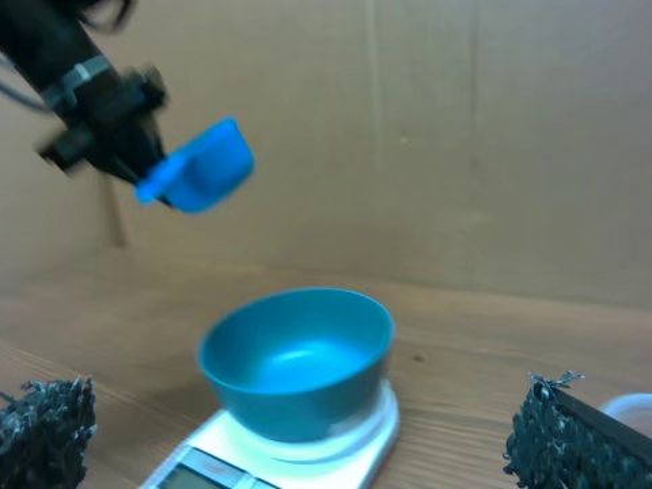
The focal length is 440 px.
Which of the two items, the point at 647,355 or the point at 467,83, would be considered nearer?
the point at 647,355

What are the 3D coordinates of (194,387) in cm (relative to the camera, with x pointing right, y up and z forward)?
(-14.9, -16.2, 49.4)

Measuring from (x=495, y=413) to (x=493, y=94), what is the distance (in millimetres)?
373

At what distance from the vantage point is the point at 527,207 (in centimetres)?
57.2

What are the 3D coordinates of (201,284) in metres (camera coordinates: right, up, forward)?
(-0.225, -0.072, 0.792)

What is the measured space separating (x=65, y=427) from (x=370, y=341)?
1.137 feet

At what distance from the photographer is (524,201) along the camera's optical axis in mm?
572

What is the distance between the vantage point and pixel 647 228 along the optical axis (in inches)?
20.25

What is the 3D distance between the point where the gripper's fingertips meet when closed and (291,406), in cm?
22.9

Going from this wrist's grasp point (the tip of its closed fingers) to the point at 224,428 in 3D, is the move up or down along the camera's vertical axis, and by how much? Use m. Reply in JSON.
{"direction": "down", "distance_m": 0.130}

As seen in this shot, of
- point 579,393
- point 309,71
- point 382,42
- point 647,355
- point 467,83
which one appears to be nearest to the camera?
point 579,393

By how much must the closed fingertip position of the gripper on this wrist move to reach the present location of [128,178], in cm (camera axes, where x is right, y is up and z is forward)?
(-15.2, 8.6, 24.5)

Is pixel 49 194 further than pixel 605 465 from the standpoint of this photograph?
Yes

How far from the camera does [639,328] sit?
501 millimetres

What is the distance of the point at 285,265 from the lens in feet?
2.66

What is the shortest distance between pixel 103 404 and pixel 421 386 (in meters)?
0.35

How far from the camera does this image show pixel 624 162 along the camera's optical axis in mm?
505

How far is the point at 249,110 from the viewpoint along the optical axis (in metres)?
0.74

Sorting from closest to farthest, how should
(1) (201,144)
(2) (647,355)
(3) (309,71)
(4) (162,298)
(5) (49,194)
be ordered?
(1) (201,144) < (2) (647,355) < (3) (309,71) < (4) (162,298) < (5) (49,194)

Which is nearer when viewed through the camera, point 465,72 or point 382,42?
point 465,72

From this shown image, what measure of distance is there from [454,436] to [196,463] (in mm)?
219

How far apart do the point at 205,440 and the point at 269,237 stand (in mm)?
467

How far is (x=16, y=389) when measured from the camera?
532 mm

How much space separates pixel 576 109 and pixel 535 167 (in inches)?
3.06

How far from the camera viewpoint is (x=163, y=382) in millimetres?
512

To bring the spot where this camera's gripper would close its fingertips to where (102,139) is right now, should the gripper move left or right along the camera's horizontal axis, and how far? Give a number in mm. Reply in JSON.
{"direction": "left", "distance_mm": 160}

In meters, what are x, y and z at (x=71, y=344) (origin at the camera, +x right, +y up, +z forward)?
(-0.371, -0.146, 0.627)
